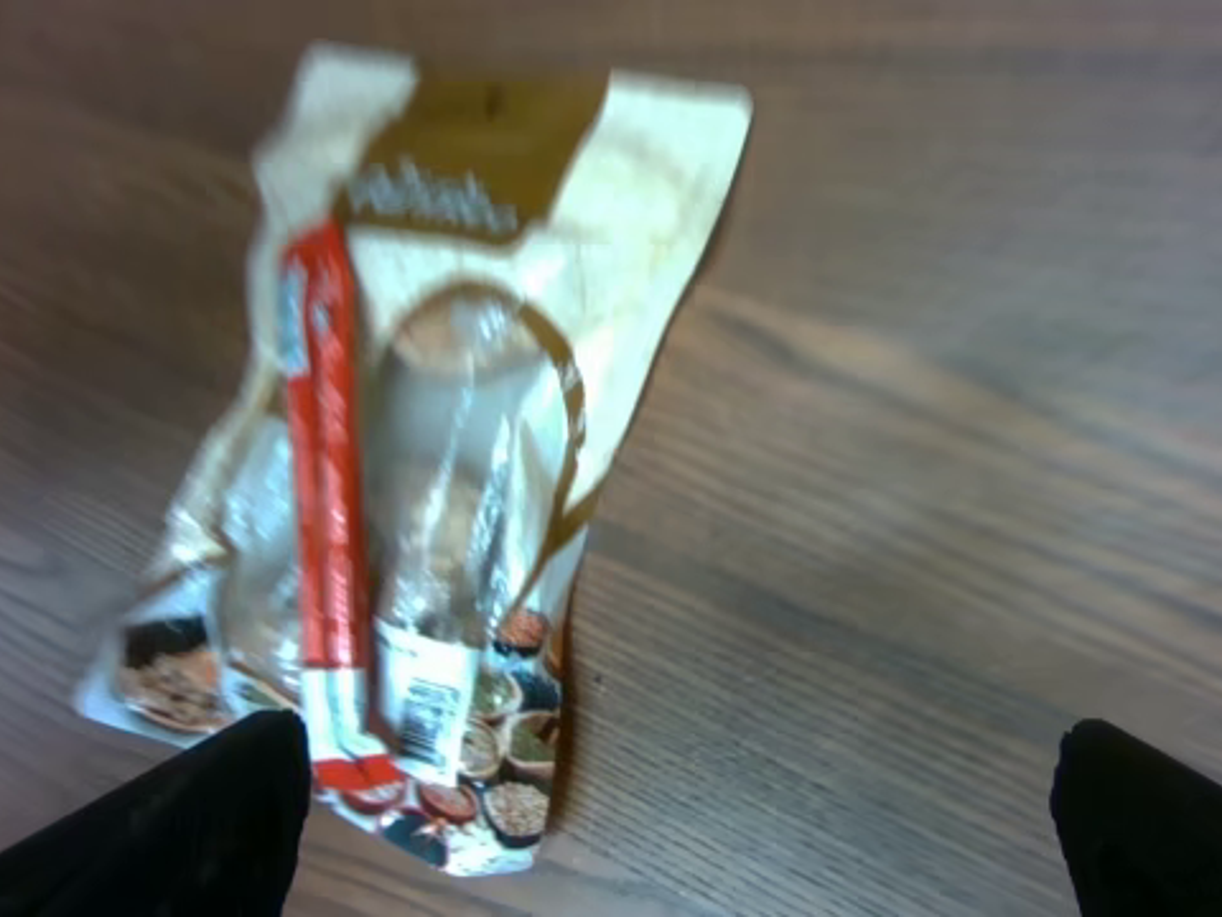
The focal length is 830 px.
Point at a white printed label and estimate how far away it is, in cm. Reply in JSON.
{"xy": [431, 666], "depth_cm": 21.9}
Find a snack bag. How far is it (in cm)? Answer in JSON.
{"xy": [495, 207], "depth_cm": 22.3}
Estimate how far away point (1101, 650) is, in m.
0.194
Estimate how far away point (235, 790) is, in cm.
8.0
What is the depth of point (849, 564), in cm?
21.3
